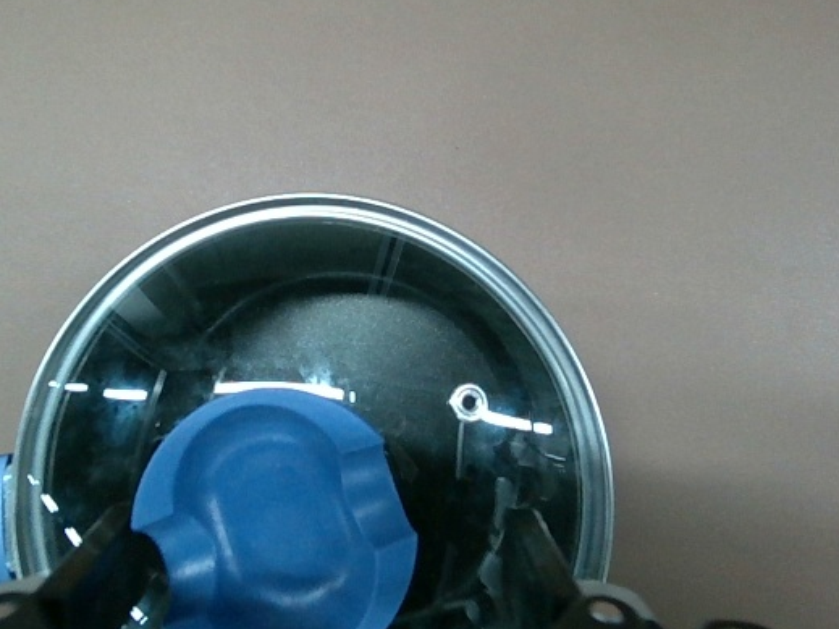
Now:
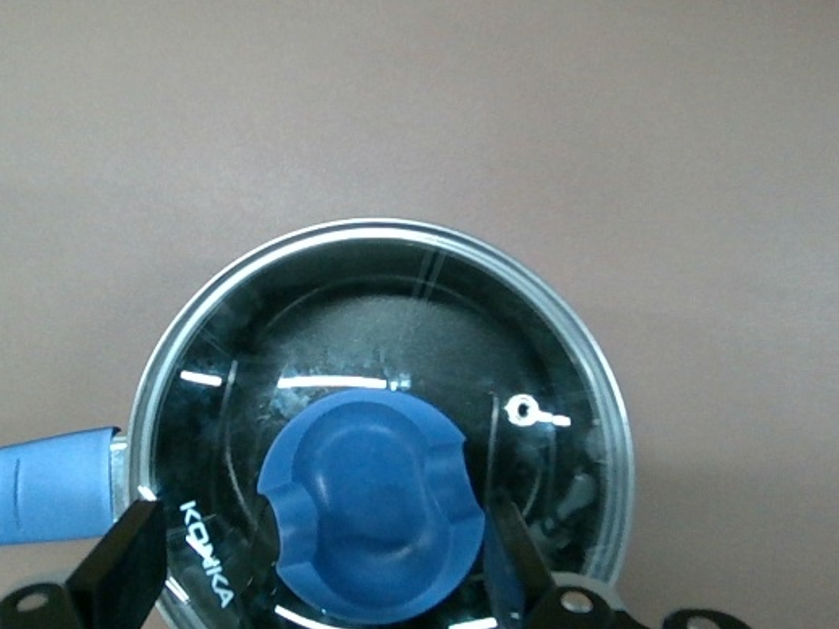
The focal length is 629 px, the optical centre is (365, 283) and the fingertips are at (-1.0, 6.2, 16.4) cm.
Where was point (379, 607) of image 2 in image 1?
out of view
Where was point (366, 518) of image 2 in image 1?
[277, 550]
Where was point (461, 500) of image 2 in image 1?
[387, 519]
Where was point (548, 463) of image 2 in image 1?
[506, 463]
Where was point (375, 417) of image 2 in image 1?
[276, 424]
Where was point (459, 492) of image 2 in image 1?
[385, 508]
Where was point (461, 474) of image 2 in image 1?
[386, 486]
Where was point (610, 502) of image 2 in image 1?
[586, 508]
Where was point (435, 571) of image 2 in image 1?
[361, 610]
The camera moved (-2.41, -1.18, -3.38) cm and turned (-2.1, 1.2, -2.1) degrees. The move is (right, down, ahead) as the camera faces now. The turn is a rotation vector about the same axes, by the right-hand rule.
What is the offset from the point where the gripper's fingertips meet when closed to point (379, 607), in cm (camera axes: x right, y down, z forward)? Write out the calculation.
In image 1: out of view, so can't triangulate
Estimated depth ≈ 16.0 cm
Right of the camera = (x − centre x) × depth ÷ focal length = (379 − 365) × 16.0 ÷ 629 = 0.4 cm
Down from the camera = (y − centre y) × depth ÷ focal length = (607 − 283) × 16.0 ÷ 629 = 8.2 cm
Offset = (right, down, depth) − fingertips = (0.4, 8.2, 16.0) − (-1.0, 6.2, 16.4) = (1.4, 2.0, -0.4) cm
Is that point where the fingertips would close? no
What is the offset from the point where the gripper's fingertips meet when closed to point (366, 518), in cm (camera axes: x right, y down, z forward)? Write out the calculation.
In image 1: (277, 550)
Lens distortion: small
Without the rotation = (277, 550) rotated by (2.1, -1.2, 2.1) degrees = (256, 520)
Shift in x = 256 − 366 = -110 px
Pixels from centre = 256 − 365 = -109 px
Depth = (focal length × move right − pixels from centre × move ahead) ÷ shift = (629 × (-2.41) − (-109) × (-3.38)) ÷ (-110) = (-1515.89 − 368.42) ÷ (-110) = -1884.31 ÷ (-110) = 17.1 cm
Right of the camera = (x − centre x) × depth ÷ focal length = (366 − 365) × 17.1 ÷ 629 = 0.0 cm
Down from the camera = (y − centre y) × depth ÷ focal length = (518 − 283) × 17.1 ÷ 629 = 6.4 cm
Offset = (right, down, depth) − fingertips = (0.0, 6.4, 17.1) − (-1.0, 6.2, 16.4) = (1.0, 0.2, 0.7) cm
Is that point where the fingertips would close? maybe
